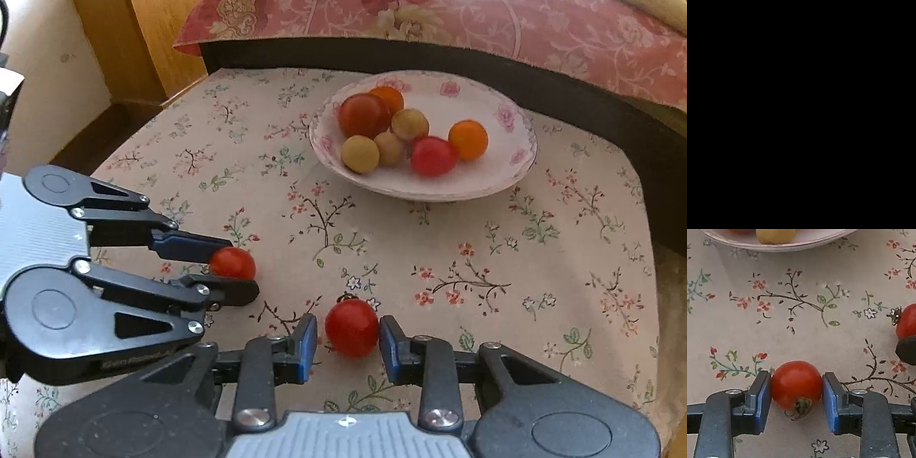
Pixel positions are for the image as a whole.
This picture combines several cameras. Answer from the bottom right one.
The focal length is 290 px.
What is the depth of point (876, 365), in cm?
17.8
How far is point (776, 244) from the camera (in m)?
0.213
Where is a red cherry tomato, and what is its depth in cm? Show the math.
Location: (795, 386)
Edge pixels: (778, 406), (814, 366)
Size in the image = √((814 − 778)² + (406 − 366)²) = 54 px
Physical size ≈ 2.8 cm
Distance from the camera = focal length × physical size / size in the image = 290 × 2.8 / 54 = 15.0 cm
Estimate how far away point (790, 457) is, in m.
0.149
